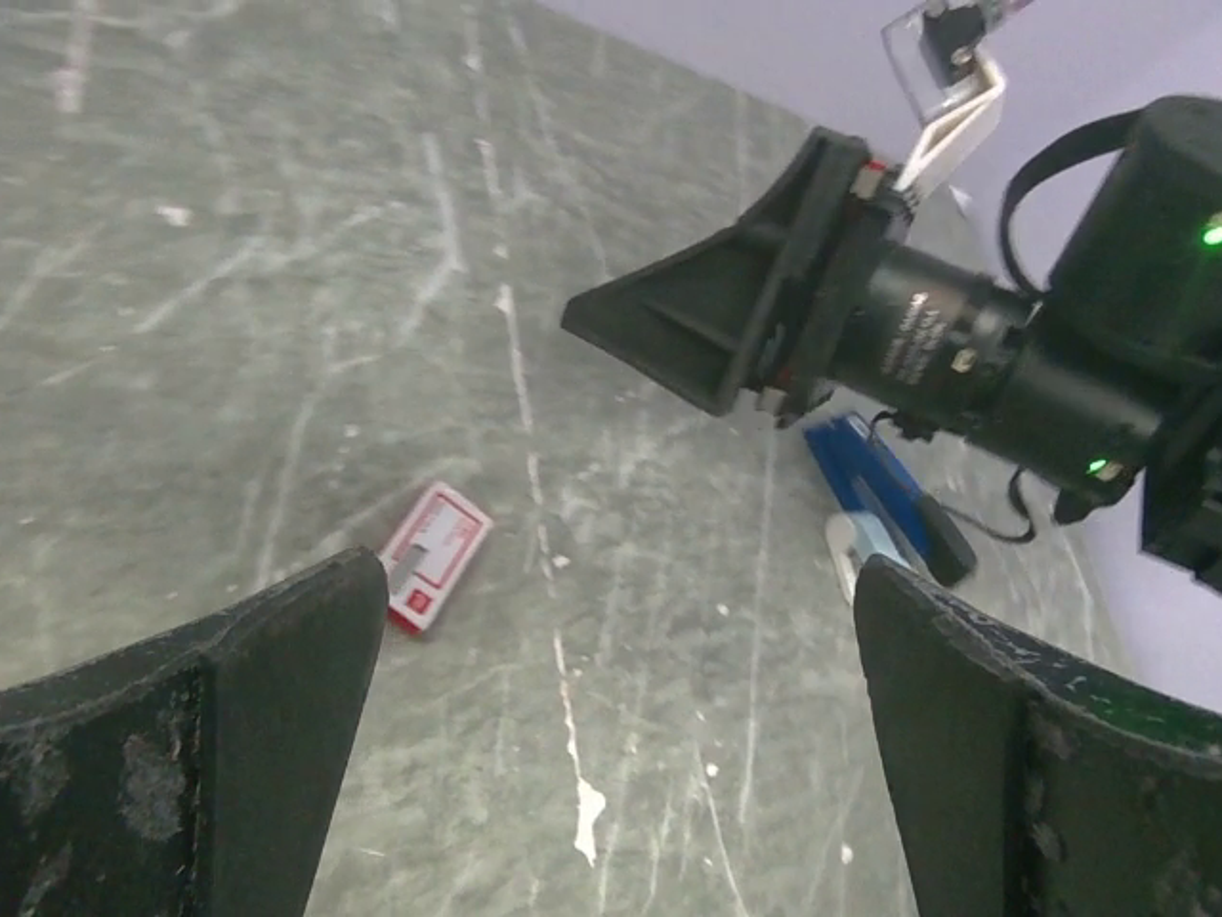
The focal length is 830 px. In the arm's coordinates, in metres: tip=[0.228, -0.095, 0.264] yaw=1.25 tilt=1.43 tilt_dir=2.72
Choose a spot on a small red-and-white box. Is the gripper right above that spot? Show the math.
Small red-and-white box: pixel (428, 553)
Going straight down, the gripper lands at: (272, 757)
Gap right in the image ≈ 0.047 m
Gap up in the image ≈ 0.097 m
Image right, in the arm's axes = (cos(yaw), sin(yaw)) = (cos(1.25), sin(1.25)) = (0.315, 0.949)
Image up, in the arm's axes = (-sin(yaw), cos(yaw)) = (-0.949, 0.315)
Move = gap right · image right + gap up · image up = 0.047 · (0.315, 0.949) + 0.097 · (-0.949, 0.315) = (-0.077, 0.075) m
Target = tip + move = (0.228, -0.095) + (-0.077, 0.075) = (0.151, -0.020) m
Length of the move = √((-0.077)² + 0.075²) = 0.107 m
Lined up (within 0.02 m)? 0.107 ≥ 0.02, so no
